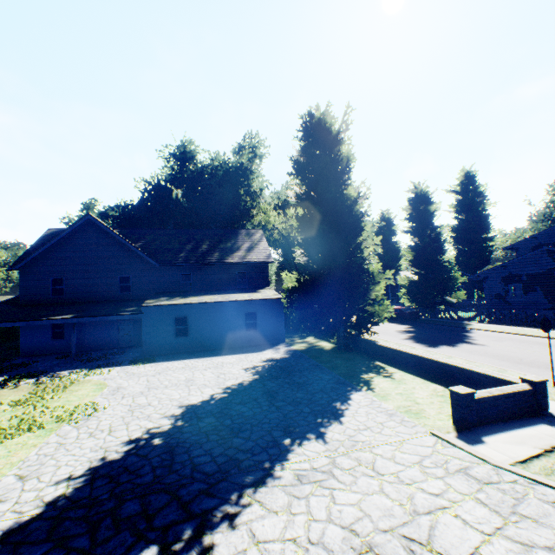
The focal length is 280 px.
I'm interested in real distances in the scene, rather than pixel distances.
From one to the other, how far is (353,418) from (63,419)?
937 cm

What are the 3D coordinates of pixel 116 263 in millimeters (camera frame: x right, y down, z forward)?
(-13777, -1225, 23766)

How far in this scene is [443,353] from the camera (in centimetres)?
1535

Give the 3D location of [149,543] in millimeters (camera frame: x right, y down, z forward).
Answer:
(-1952, 4056, 4234)

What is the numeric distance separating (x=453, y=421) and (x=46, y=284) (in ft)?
92.0

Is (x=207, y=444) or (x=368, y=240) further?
(x=368, y=240)

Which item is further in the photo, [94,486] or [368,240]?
[368,240]

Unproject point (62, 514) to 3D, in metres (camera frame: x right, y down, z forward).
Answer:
(-3.85, 4.25, 4.98)

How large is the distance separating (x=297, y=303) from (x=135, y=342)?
15383mm

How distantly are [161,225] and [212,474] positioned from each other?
37.4 m

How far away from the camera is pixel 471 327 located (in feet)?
76.2

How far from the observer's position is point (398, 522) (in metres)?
4.36

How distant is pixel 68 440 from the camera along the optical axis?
25.2 ft

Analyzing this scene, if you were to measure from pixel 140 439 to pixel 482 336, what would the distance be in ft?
72.0

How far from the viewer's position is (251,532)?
432cm

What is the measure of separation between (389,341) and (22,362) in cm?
2517

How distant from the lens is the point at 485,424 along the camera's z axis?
23.5 feet

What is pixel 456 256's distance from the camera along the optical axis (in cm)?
5216

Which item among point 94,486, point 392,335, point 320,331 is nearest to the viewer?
point 94,486

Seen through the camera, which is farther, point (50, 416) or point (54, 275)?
point (54, 275)

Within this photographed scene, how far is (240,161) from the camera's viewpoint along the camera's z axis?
39.4 m

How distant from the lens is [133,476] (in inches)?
235

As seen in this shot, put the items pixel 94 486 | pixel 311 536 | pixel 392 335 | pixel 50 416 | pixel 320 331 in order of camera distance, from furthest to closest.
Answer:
1. pixel 392 335
2. pixel 320 331
3. pixel 50 416
4. pixel 94 486
5. pixel 311 536
